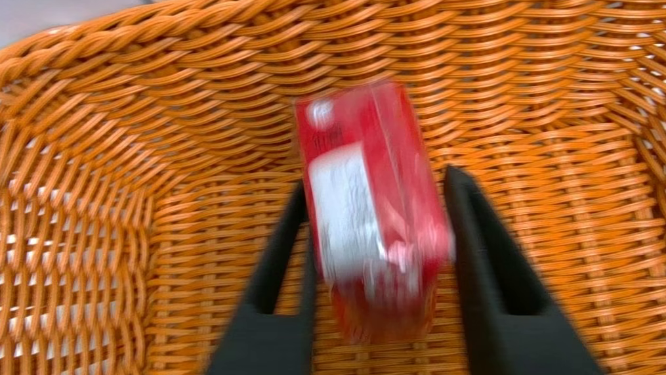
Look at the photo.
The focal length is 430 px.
Which is the more faraway one, point 442,18 or point 214,339? -> point 214,339
Determine whether point 229,142 is positioned at a distance of less than 28cm from the camera. Answer yes or no. -> yes
distance from camera to point 527,65? In cm, please. -> 16.4cm
